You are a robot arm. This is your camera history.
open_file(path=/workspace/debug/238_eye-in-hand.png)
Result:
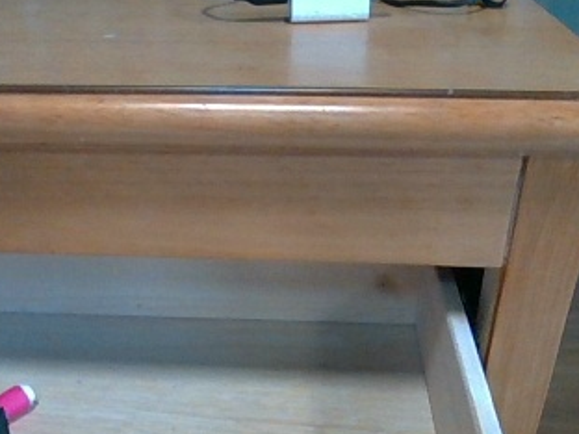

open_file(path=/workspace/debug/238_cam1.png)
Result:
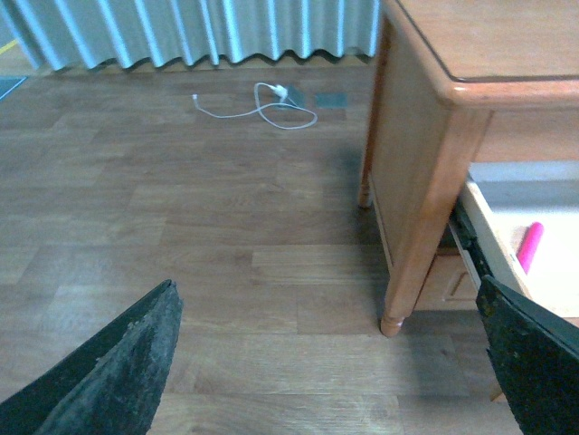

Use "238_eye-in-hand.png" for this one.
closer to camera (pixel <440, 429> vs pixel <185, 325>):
pixel <440, 429>
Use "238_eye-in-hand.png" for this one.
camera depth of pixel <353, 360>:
0.476 m
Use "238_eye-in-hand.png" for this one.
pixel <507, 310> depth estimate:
0.391 m
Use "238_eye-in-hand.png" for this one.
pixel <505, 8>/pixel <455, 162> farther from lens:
pixel <505, 8>
